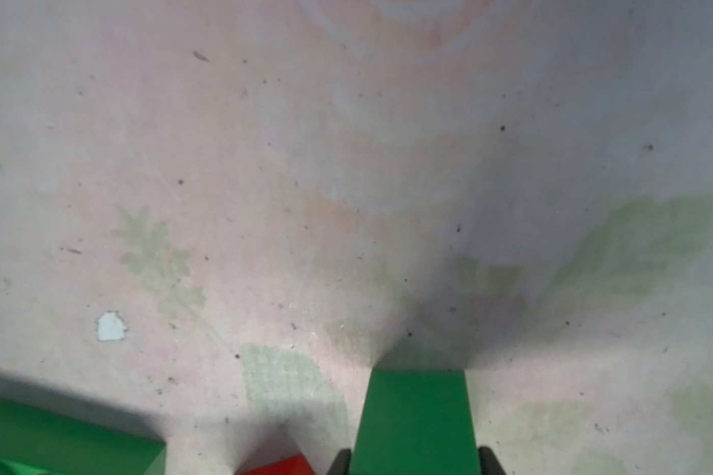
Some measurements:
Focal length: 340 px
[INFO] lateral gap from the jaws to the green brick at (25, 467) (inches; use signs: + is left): +5.0
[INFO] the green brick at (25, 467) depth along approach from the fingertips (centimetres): 0.9
